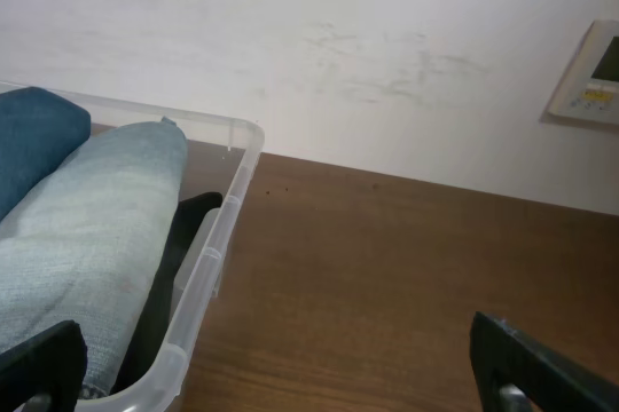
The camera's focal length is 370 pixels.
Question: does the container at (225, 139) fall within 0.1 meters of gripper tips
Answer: no

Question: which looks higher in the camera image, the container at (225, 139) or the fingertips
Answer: the container at (225, 139)

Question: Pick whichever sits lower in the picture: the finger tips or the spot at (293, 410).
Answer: the spot at (293, 410)

